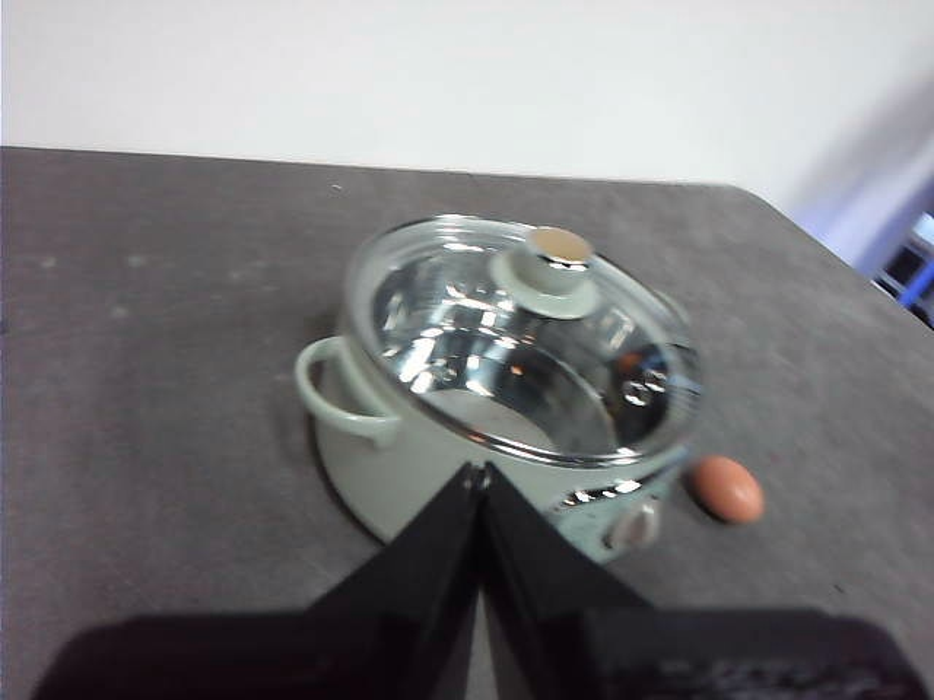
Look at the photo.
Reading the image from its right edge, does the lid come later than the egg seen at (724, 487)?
yes

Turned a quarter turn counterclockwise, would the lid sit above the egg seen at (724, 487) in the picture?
no

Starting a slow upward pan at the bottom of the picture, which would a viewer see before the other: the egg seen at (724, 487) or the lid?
the egg

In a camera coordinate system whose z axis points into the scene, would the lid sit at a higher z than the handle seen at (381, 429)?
yes

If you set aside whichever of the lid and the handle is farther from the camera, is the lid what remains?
no

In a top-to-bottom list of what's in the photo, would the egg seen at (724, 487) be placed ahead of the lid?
no

